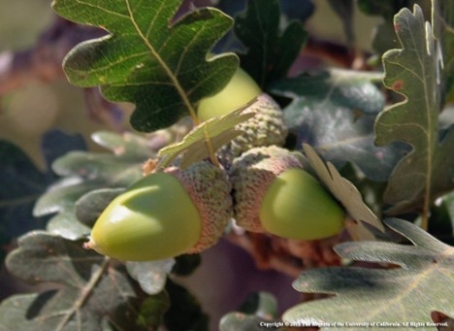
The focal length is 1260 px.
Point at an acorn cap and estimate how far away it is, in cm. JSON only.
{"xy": [207, 199], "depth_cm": 24.1}
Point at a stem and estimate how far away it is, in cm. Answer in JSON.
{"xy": [210, 148], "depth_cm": 24.4}
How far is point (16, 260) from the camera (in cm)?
28.2
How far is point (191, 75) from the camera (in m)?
0.257
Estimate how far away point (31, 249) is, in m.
0.281
